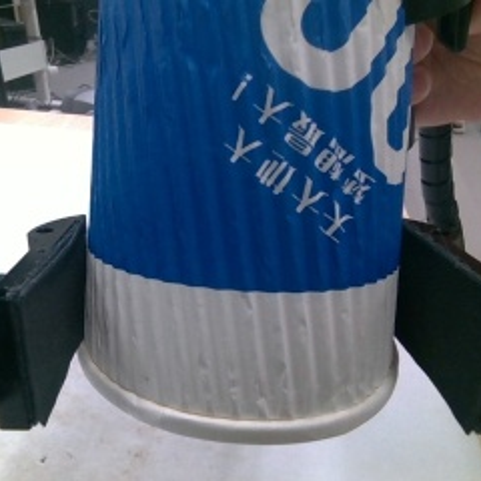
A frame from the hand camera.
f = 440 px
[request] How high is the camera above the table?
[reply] Around 176 millimeters
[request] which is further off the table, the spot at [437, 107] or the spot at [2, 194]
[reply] The spot at [437, 107]
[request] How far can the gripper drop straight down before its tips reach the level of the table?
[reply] Around 108 millimeters
